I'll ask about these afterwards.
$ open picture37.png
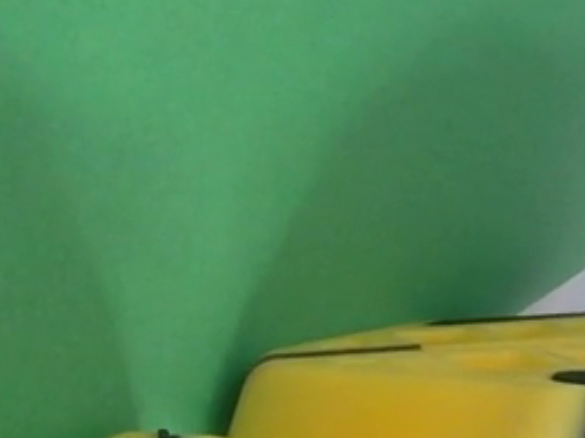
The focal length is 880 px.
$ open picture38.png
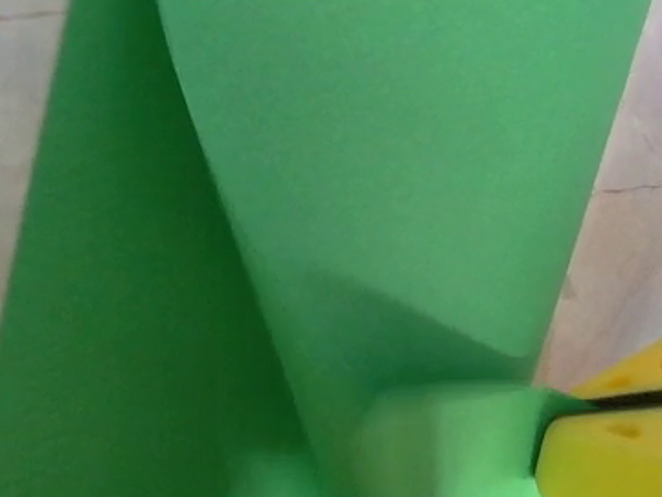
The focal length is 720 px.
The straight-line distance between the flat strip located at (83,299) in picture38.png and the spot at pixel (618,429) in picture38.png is 8.7 cm.
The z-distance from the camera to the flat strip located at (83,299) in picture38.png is 7.7 cm.
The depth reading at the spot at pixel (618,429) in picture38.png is 11.6 cm.
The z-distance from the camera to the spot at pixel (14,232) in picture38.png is 7.1 cm.
